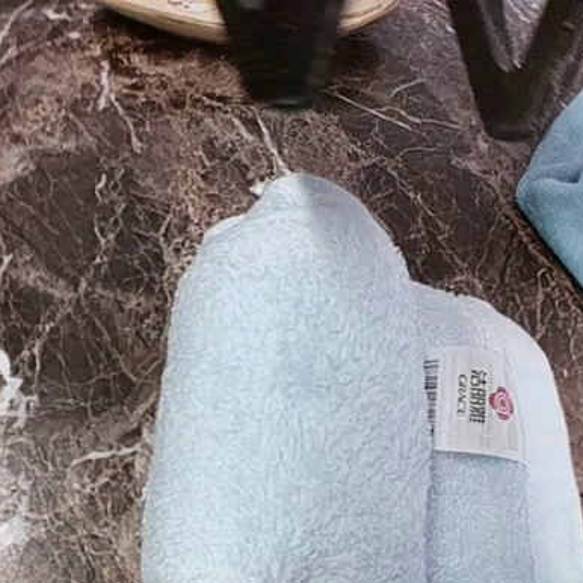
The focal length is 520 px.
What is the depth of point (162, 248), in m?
0.17
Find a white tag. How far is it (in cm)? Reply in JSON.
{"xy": [470, 385], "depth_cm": 13.0}
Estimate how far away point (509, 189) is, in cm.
21.0
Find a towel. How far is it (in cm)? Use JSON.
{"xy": [289, 487], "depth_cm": 9.0}
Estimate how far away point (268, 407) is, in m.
0.10
